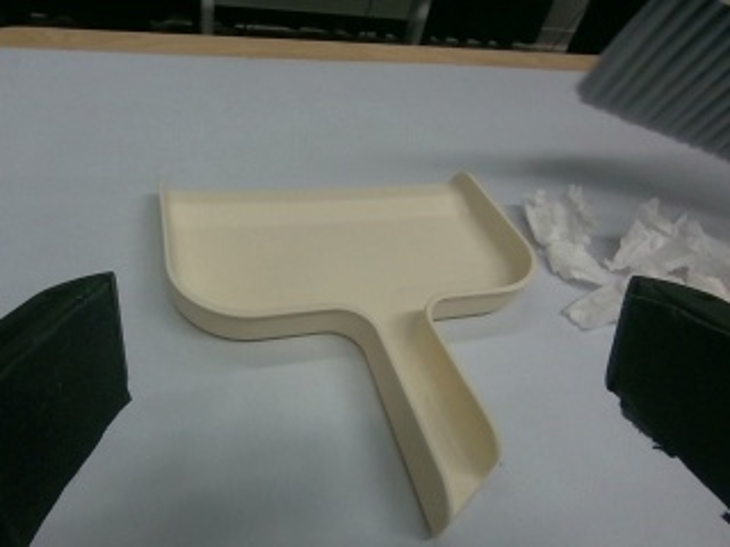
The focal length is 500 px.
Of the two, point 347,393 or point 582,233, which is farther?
point 582,233

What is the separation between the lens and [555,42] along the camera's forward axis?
2.50 metres

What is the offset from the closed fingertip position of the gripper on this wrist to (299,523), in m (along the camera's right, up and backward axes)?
(-0.019, -0.071, -0.039)

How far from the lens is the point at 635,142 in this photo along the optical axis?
0.43m

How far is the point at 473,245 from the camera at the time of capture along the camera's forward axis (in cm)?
27.2

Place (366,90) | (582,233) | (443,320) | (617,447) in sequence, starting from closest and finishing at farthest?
(617,447), (443,320), (582,233), (366,90)

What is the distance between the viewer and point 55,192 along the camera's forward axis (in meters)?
0.23

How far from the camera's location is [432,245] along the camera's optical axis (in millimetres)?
265

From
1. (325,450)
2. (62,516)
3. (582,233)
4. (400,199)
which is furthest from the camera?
(582,233)

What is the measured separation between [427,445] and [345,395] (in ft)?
0.13

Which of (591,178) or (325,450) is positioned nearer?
(325,450)

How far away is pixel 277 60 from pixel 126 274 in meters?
0.26

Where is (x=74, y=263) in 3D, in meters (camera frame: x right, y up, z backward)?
(-0.128, 0.005, -0.206)

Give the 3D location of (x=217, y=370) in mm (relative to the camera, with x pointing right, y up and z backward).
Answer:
(-56, -37, -185)

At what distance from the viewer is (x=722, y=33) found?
0.25m

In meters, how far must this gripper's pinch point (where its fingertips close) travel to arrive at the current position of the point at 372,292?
0.12

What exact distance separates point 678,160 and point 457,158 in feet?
0.67

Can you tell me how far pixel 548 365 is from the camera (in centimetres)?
22.5

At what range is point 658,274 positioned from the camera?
29.4 cm

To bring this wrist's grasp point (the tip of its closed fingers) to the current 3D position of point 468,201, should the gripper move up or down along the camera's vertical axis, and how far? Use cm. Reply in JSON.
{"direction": "up", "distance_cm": 4.8}

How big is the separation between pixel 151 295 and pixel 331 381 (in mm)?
85

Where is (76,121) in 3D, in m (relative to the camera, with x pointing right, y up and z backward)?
(-0.173, 0.091, -0.281)

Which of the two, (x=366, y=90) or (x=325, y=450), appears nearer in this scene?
(x=325, y=450)

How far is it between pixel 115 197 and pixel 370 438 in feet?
0.57

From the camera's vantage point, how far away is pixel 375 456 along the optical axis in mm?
175

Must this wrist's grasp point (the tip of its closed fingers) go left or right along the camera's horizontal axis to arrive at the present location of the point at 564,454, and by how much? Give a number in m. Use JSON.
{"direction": "right", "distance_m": 0.076}

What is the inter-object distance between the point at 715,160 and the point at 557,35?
2.39 m
